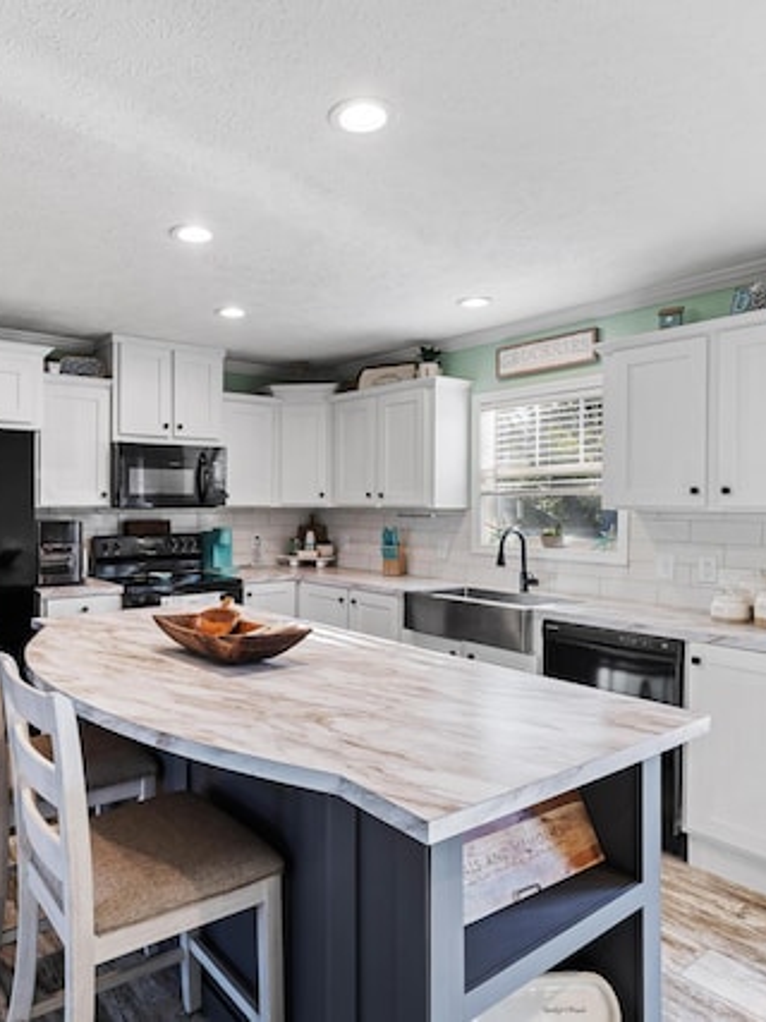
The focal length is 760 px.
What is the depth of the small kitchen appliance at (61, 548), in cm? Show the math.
Opposite edges: (61, 519), (61, 585)
Physical size ≈ 36.9 cm
Size in the image = 585 - 519 = 66 px
Distance from the camera = focal length × physical size / size in the image = 760 × 36.9 / 66 = 424.9 cm
